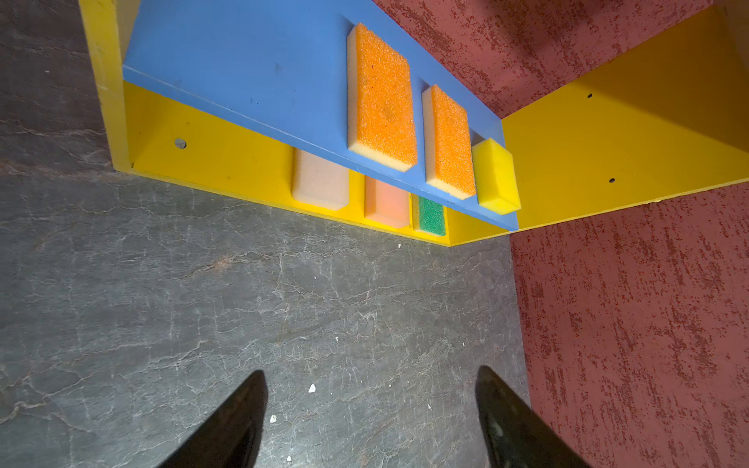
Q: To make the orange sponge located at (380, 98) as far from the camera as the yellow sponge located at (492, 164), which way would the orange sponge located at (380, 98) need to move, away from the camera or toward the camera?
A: away from the camera
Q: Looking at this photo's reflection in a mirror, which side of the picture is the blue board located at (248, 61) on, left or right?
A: right
